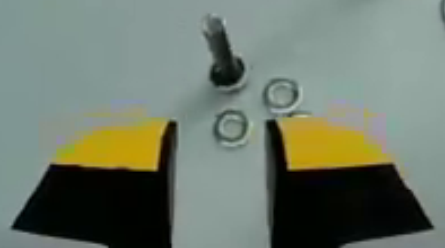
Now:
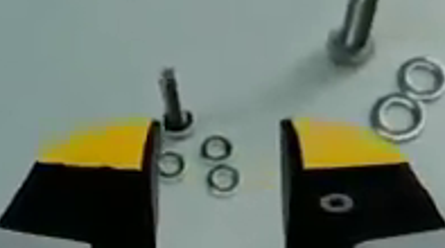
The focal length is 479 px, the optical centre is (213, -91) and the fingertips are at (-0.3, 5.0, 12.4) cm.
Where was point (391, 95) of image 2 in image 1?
out of view
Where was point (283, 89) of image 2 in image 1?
[335, 0]
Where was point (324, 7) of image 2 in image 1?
out of view
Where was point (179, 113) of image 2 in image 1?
[231, 63]
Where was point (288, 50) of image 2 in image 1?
out of view
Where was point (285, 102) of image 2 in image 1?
[341, 16]
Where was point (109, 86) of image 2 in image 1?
[136, 39]
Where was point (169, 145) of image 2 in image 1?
[225, 104]
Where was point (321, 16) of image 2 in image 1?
out of view
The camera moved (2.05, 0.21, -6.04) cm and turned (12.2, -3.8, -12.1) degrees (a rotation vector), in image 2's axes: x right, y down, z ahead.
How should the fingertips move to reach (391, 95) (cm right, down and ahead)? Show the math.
Match in image 1: out of view, so can't triangulate
Depth by eye: about 28.3 cm
Right of the camera: about 11.7 cm
Down from the camera: about 12.3 cm
Offset = (right, down, depth) - fingertips = (11.7, 12.3, 28.3) - (-0.3, 5.0, 12.4) = (12.0, 7.3, 15.9) cm
Between the fingers? no
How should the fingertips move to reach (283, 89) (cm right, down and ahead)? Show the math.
Match in image 1: (335, 0)
Lens distortion: large, but it has little effect on this depth
Corrected for the turn = (335, 0) rotated by (-12.2, 3.8, 12.1) degrees = (344, 144)
Shift in x = 344 - 283 = 61 px
Pixels from centre = 344 - 213 = 131 px
Depth = (focal length * move right - pixels from centre * move ahead) / shift = (479 * 2.05 - 131 * (-6.04)) / 61 = (981.95 - (-791.24)) / 61 = 1773.19 / 61 = 29.1 cm
Right of the camera: about 4.5 cm
Down from the camera: about 11.5 cm
Offset = (right, down, depth) - fingertips = (4.5, 11.5, 29.1) - (-0.3, 5.0, 12.4) = (4.8, 6.5, 16.7) cm
Between the fingers? no
